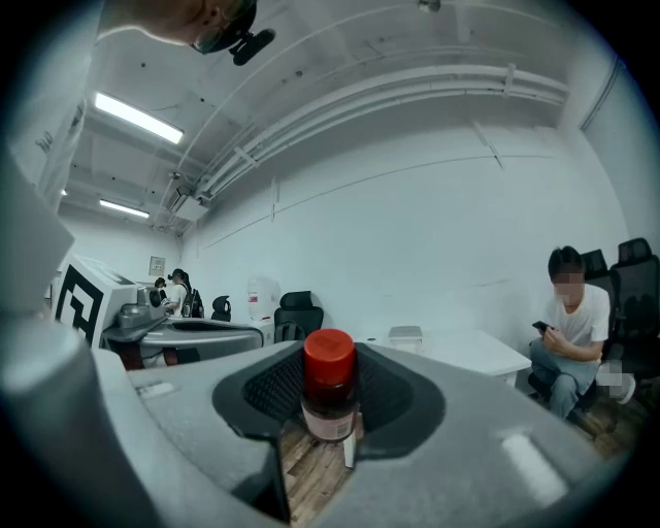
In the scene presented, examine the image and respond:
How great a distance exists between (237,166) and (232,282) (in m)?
1.60

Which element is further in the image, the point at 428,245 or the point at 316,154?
the point at 316,154

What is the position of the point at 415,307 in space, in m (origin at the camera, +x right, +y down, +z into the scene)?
(0.605, 0.331, 1.038)

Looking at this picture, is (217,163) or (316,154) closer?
(316,154)

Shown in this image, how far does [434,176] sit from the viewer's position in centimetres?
107.8

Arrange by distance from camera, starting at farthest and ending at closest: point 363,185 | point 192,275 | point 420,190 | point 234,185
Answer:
point 192,275
point 234,185
point 363,185
point 420,190

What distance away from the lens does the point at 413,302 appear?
1.05m

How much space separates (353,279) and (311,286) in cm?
40.4

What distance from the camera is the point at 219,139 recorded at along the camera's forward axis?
5.366 ft

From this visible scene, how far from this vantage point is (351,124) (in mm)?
1539

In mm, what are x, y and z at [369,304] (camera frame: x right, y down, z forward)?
(296, 333, 1188)

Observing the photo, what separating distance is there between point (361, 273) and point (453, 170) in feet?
3.93

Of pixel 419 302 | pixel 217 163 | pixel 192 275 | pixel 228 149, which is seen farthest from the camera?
pixel 192 275

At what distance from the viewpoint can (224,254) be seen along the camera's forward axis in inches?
87.80

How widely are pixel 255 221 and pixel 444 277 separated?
2.22 meters

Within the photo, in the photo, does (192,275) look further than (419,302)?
Yes

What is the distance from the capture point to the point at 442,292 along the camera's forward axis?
3.177ft

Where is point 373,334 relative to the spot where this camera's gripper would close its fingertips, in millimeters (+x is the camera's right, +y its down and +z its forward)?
(334, 513, 1031)

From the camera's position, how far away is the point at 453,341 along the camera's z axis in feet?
2.87

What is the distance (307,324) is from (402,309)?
77.5cm

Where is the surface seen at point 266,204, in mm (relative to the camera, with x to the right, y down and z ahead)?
(-874, -773, 1918)

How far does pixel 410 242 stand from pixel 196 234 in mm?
4323

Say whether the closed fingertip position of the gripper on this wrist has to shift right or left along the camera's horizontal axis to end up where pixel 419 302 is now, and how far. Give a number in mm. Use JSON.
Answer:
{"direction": "right", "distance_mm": 640}

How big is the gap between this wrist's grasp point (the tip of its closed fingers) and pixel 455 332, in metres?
1.25

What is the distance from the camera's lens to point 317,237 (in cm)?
148.7

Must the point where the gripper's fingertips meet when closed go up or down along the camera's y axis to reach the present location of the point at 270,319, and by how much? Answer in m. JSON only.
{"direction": "down", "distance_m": 0.512}

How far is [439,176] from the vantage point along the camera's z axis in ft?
3.47
